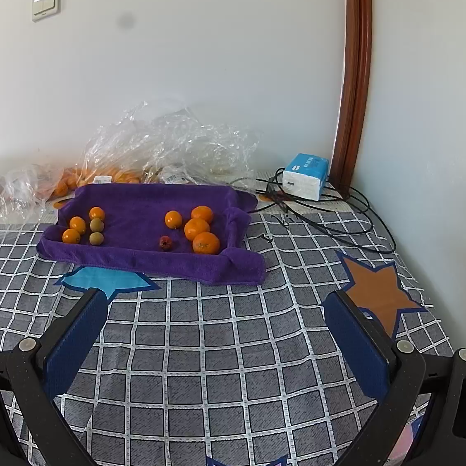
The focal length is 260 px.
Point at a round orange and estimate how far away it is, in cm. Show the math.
Location: (196, 225)
Edges: (184, 234), (206, 221)
Size in the image = √((206 − 184)² + (234 − 221)²) = 26 px
Real size ≈ 4.0 cm
Depth = focal length × real size / size in the image = 260 × 4.0 / 26 = 40.0 cm
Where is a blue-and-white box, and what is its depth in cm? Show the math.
Location: (304, 177)
Edges: (285, 168), (325, 182)
Size in the image = √((325 − 285)² + (182 − 168)²) = 42 px
Real size ≈ 9.3 cm
Depth = focal length × real size / size in the image = 260 × 9.3 / 42 = 57.6 cm
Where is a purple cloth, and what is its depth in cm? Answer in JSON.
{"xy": [136, 209], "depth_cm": 50.4}
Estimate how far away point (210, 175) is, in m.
0.579
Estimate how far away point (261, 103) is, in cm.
59.2
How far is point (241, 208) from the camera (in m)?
0.509
